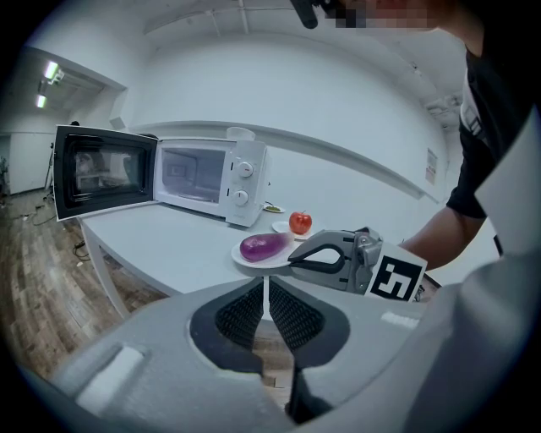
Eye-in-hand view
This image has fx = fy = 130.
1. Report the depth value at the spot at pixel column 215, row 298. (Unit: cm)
I'd estimate 6.5 centimeters.
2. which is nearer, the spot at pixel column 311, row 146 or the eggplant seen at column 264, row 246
The eggplant seen at column 264, row 246.
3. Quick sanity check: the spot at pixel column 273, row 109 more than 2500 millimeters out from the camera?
no
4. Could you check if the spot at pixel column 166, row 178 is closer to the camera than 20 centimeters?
no
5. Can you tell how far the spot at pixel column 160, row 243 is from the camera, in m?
Depth: 0.219 meters.
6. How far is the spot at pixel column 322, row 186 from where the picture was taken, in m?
It's roughly 1.441 meters from the lens.
